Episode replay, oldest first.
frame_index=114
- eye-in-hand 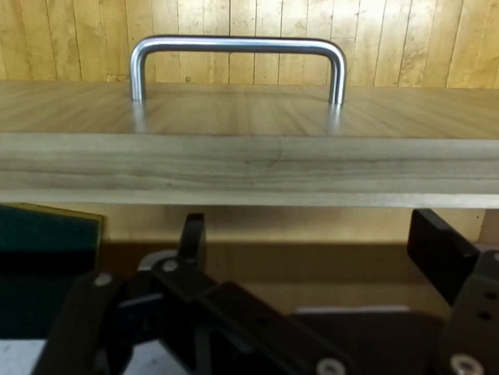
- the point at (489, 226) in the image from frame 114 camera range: 0.258 m.
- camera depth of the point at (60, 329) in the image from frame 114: 0.088 m.
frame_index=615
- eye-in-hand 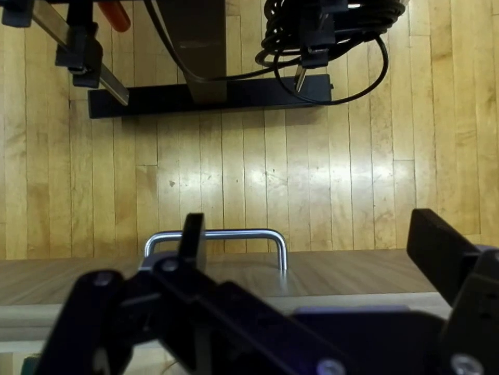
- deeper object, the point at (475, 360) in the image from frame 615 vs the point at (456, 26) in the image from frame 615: The point at (456, 26) in the image from frame 615.
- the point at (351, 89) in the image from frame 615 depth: 1.020 m.
